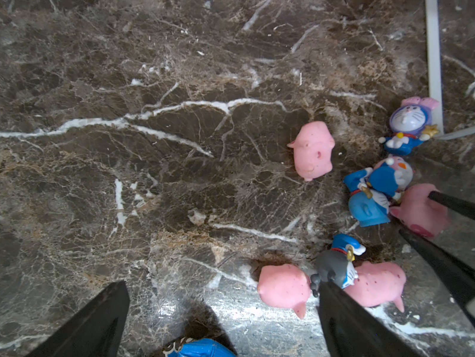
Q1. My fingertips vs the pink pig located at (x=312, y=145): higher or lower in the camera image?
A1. lower

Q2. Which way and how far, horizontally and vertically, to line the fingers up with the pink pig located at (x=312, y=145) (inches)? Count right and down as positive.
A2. 3.0, -1.4

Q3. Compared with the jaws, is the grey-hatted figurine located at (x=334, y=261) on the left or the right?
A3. right

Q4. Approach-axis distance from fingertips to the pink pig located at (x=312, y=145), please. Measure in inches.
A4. 3.9

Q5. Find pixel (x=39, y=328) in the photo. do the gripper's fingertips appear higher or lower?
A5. higher

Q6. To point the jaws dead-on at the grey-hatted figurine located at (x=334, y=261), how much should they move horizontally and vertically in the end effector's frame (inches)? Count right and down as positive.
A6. 3.6, 1.6

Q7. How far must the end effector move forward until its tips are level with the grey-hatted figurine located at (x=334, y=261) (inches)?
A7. 2.1

